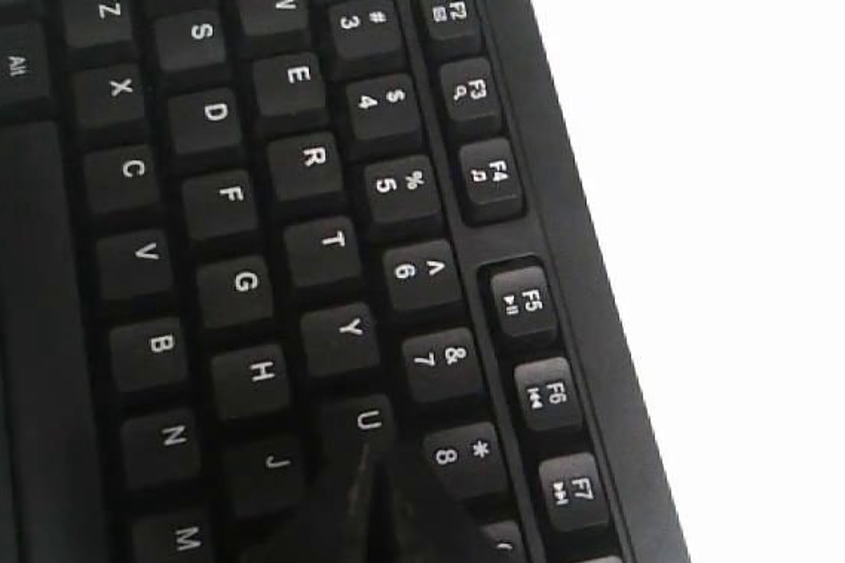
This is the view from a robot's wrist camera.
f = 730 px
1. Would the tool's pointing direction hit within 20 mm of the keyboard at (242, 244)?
No.
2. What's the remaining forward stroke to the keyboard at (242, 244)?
0.048 m.
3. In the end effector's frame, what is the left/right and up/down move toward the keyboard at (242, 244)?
Left 0.027 m / up 0.037 m.
